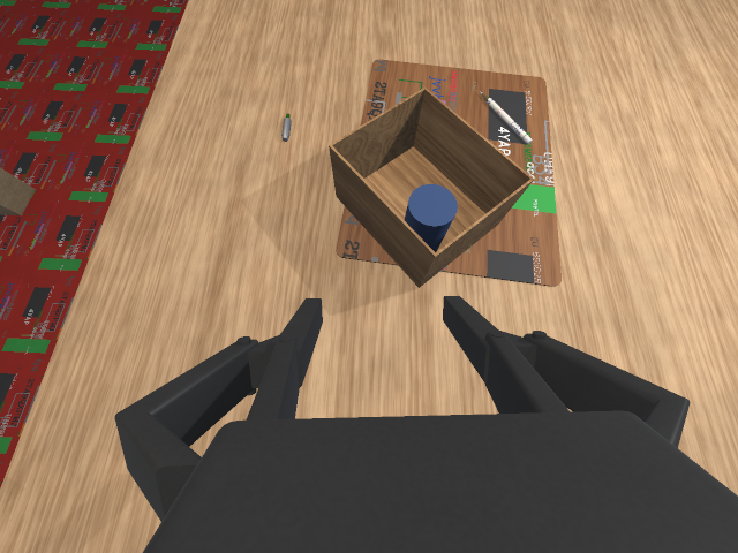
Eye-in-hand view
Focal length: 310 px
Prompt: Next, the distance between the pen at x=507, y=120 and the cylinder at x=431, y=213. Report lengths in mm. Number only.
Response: 255

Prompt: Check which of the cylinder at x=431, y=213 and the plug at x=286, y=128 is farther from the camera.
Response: plug

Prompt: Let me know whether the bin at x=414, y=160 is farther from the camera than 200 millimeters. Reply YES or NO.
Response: YES

